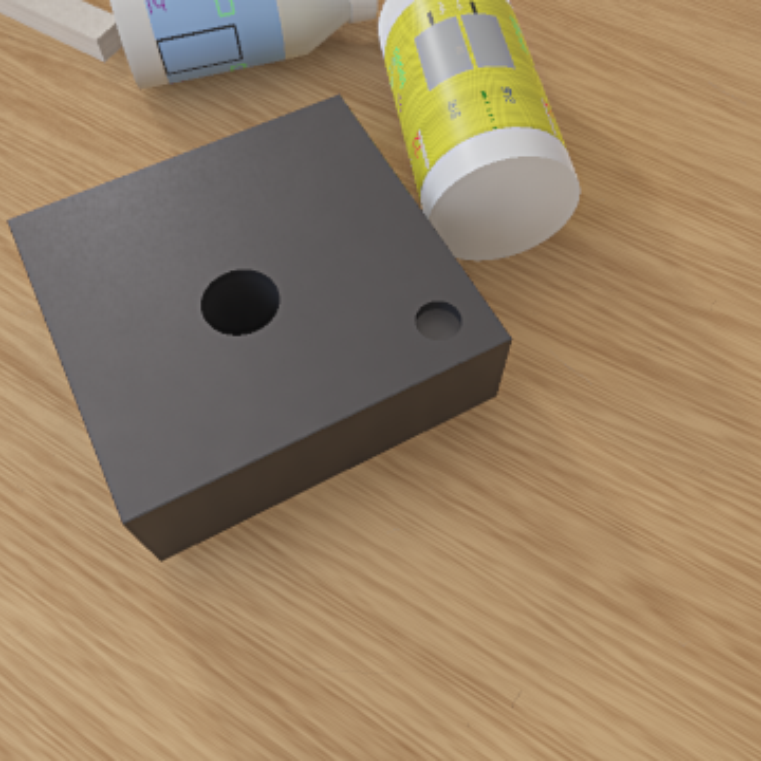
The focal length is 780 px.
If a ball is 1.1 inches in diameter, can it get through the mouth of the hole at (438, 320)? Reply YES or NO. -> NO
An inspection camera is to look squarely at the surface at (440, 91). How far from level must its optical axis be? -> 54°
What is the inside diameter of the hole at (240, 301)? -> 1.1 inches
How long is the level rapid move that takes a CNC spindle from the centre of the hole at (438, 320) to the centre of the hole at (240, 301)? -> 2.8 inches
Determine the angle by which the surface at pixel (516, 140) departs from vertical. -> 84°
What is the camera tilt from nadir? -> 28°
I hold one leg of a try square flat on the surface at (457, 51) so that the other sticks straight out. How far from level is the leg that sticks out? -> 75°
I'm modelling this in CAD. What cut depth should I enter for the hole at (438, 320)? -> 0.2 inches
